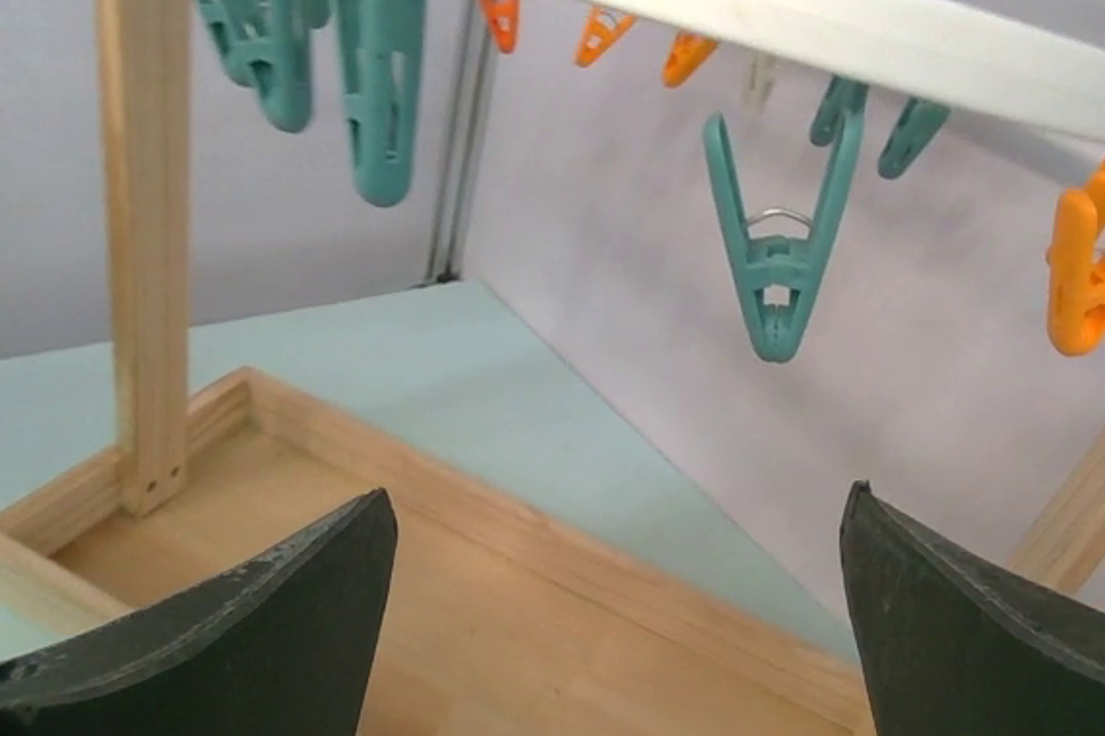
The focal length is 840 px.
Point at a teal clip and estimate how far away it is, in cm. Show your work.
Position in the image: (378, 0)
Edge pixels: (344, 80), (419, 80)
Span in pixels = 419 - 344 = 75 px
Physical span ≈ 1.9 cm
Depth = focal length * physical span / span in pixels = 840 * 1.9 / 75 = 21.3 cm
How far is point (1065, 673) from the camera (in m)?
0.08
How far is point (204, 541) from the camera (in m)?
0.59
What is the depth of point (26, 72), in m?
0.63
